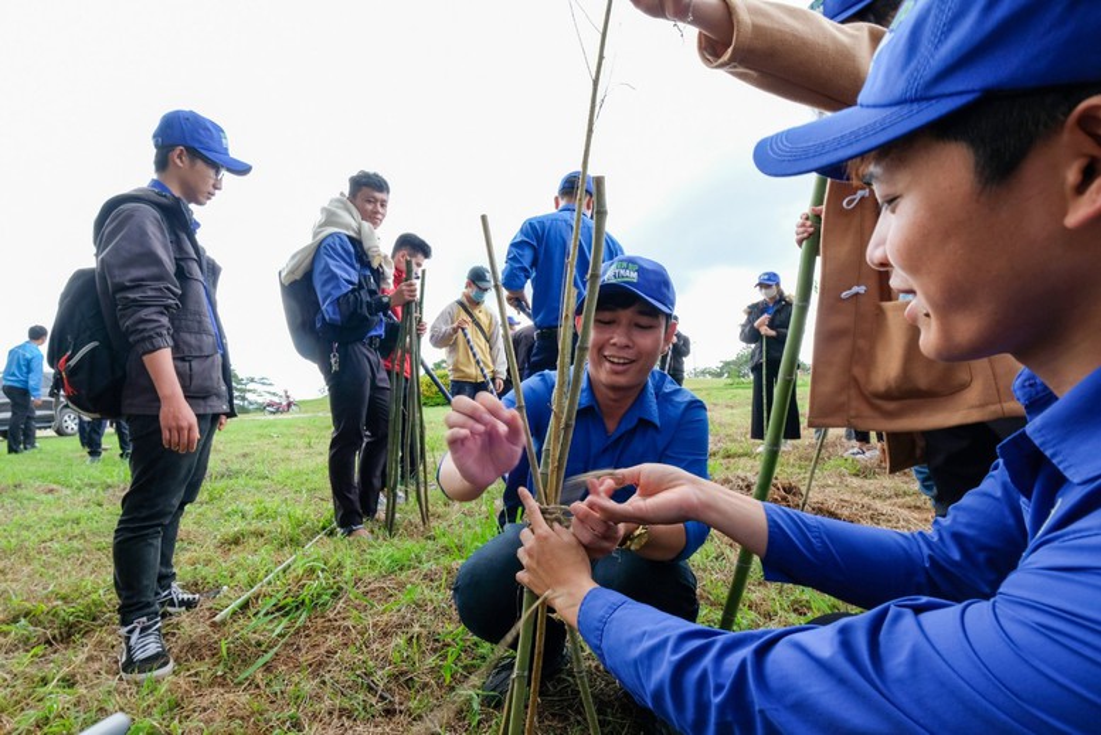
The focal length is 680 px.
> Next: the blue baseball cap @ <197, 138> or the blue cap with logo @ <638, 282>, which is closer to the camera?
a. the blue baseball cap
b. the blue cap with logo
b. the blue cap with logo
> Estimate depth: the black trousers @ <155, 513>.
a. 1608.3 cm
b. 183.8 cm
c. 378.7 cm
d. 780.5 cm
b. 183.8 cm
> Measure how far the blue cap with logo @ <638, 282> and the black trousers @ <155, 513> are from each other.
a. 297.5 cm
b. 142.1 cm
b. 142.1 cm
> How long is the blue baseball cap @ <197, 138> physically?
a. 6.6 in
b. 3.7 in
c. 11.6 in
c. 11.6 in
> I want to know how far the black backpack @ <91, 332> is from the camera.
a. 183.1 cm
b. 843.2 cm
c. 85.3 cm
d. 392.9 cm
a. 183.1 cm
